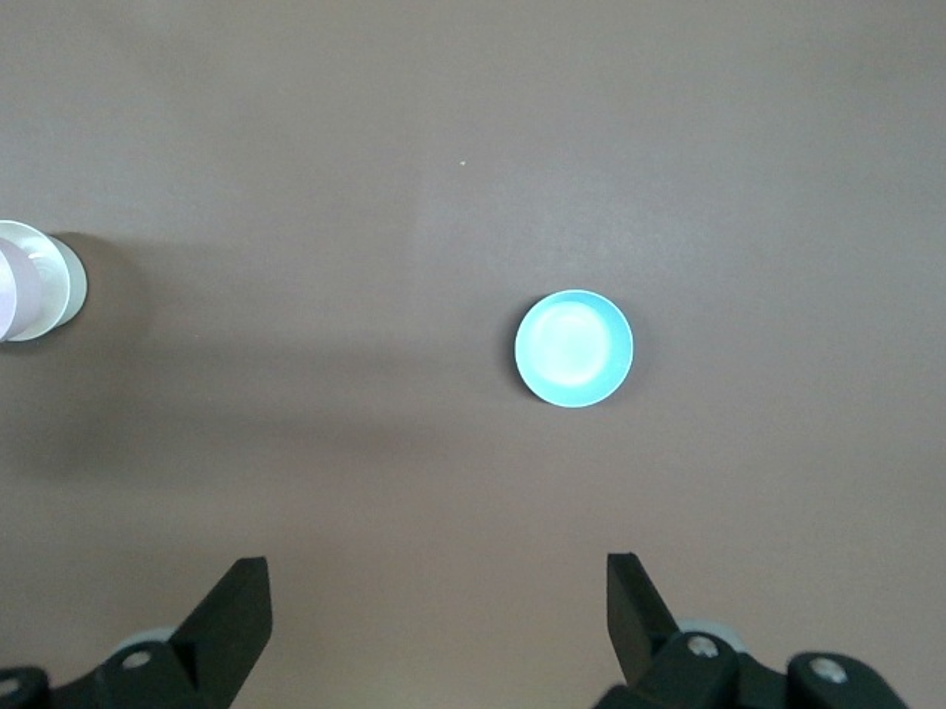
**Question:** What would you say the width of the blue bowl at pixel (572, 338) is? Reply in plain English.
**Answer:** It measures about 4.8 in.

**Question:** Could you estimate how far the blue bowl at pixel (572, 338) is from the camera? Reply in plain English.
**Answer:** The blue bowl at pixel (572, 338) sits about 24.0 in away.

